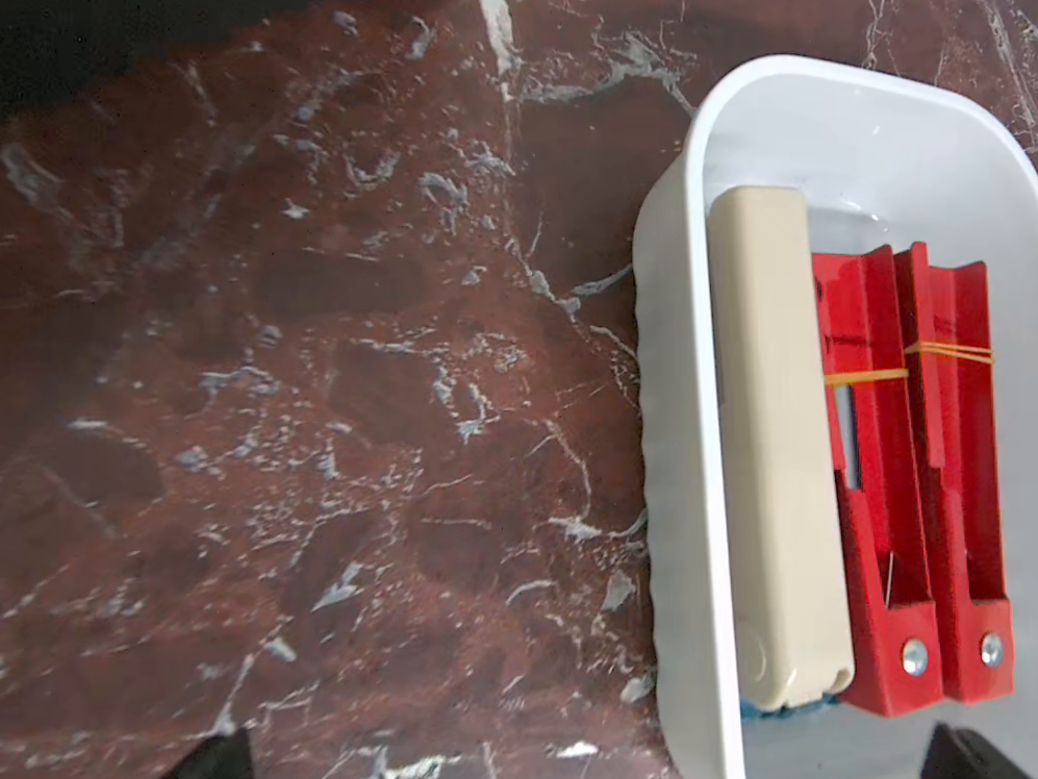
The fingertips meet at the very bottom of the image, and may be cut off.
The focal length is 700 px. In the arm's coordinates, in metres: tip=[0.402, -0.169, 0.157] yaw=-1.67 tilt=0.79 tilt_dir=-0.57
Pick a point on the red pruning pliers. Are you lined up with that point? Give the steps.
Red pruning pliers: at (889, 500)
Where the gripper would land if lowered vertically: (401, 632)
Gap right in the picture: about 0.150 m
Gap up in the picture: about 0.037 m
Picture right, in the arm's axes = (cos(yaw), sin(yaw)) = (cos(-1.67), sin(-1.67)) = (-0.099, -0.995)
Picture up, in the arm's axes = (-sin(yaw), cos(yaw)) = (0.995, -0.099)
Move = gap right * picture right + gap up * picture up = 0.150 * (-0.099, -0.995) + 0.037 * (0.995, -0.099) = (0.022, -0.153) m
Target = tip + move = (0.402, -0.169) + (0.022, -0.153) = (0.424, -0.322) m
Distance to move = sqrt(0.022^2 + (-0.153)^2) = 0.155 m
Lined up (within 0.02 m)? 0.155 >= 0.02, so no
